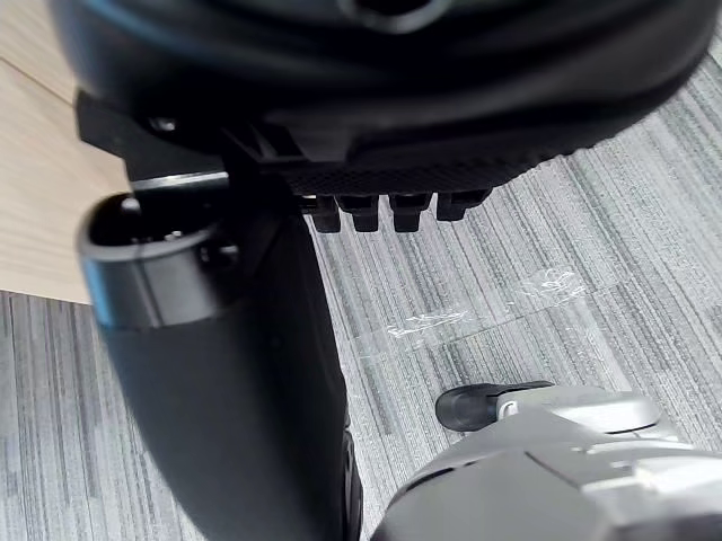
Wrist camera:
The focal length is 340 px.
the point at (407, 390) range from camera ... 60.2 centimeters.
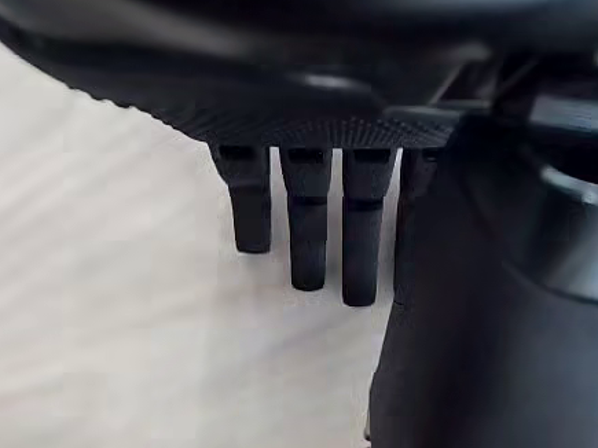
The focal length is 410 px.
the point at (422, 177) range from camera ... 10.7 centimeters.
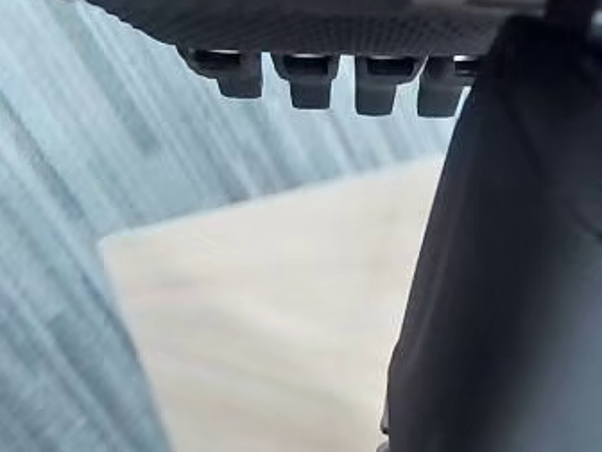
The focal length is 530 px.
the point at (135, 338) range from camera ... 63.1 centimeters.
